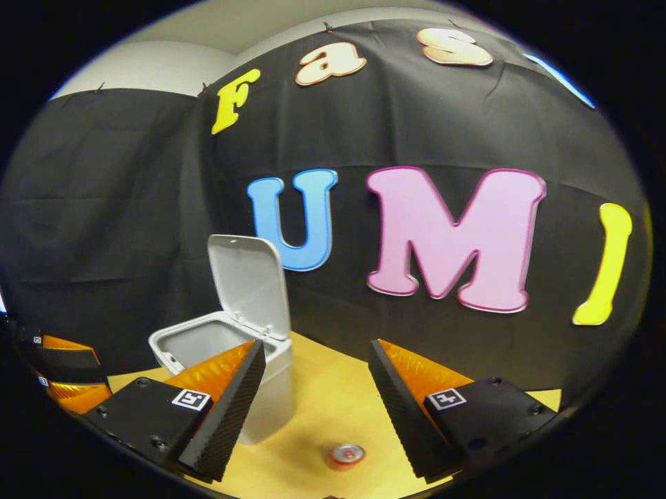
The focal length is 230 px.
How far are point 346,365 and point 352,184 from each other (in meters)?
0.582

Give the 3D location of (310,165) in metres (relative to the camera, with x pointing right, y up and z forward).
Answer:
(-0.053, 0.239, 0.519)

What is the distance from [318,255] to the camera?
56.6cm

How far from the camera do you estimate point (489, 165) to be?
0.973 ft

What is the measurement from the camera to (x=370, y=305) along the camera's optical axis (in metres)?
0.525

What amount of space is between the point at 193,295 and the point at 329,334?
0.532 metres

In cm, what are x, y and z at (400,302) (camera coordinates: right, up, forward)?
(15.5, -13.4, 47.2)

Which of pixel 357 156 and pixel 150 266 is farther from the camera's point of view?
pixel 150 266

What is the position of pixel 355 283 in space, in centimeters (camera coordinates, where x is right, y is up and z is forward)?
(5.6, -9.5, 53.4)

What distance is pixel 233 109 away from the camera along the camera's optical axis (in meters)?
0.609

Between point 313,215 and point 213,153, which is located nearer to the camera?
point 313,215

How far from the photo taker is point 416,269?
42.9 centimetres

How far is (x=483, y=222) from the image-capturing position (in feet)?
1.075

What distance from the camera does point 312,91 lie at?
18.29 inches

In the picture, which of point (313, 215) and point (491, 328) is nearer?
point (491, 328)

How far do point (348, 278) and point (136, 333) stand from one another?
3.099ft

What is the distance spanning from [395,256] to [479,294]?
7.89 inches

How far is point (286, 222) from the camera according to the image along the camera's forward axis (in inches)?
23.38

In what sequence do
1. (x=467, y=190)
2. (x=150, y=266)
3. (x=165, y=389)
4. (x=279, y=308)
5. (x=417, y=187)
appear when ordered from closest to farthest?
(x=165, y=389) → (x=279, y=308) → (x=467, y=190) → (x=417, y=187) → (x=150, y=266)

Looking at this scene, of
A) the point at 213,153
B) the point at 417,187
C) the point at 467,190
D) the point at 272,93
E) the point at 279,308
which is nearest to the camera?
the point at 279,308

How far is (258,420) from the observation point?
25.0 centimetres

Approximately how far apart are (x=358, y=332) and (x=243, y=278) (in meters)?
0.389

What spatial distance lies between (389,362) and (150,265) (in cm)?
92.1
